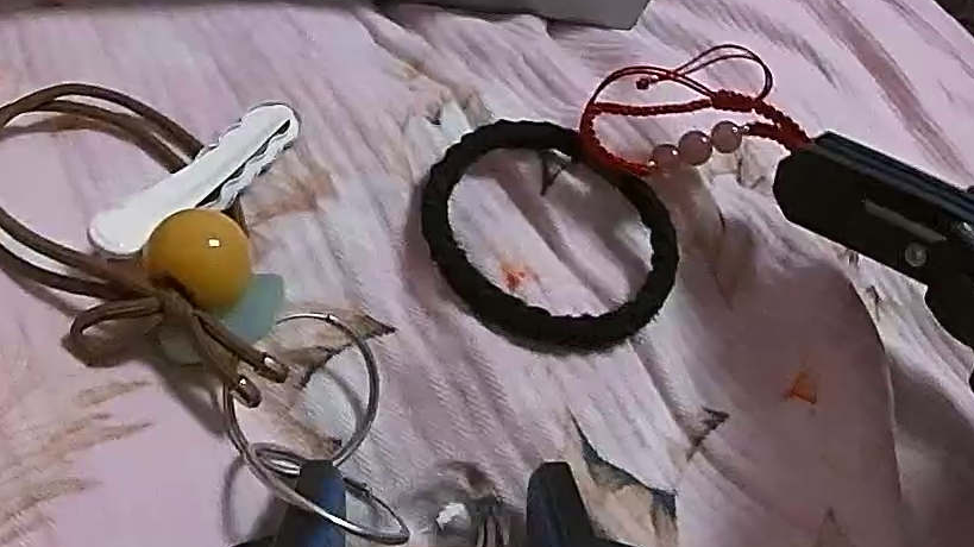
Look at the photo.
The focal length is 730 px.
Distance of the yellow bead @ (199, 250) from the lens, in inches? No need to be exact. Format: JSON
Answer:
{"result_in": 4}
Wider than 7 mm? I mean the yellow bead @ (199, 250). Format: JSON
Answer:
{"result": true}
